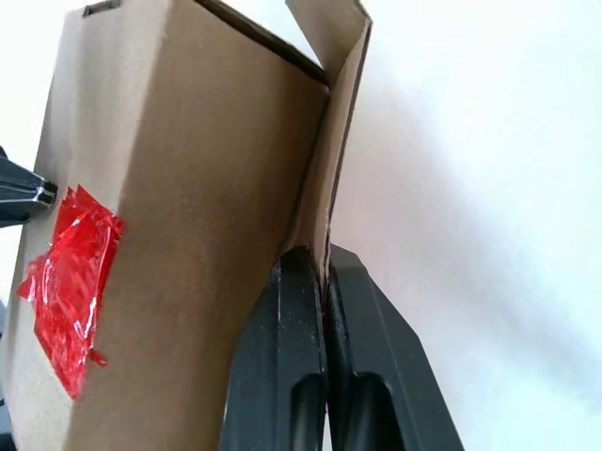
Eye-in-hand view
Question: Which of the surface at (481, 334) and the surface at (420, 356) is the camera farther from?
Answer: The surface at (481, 334)

Question: Quick one: depth of the surface at (554, 287), in millimeters?
Answer: 100 mm

Question: Is the separation between the surface at (534, 269) and the camera under 200 mm? Return a boolean.
Answer: True

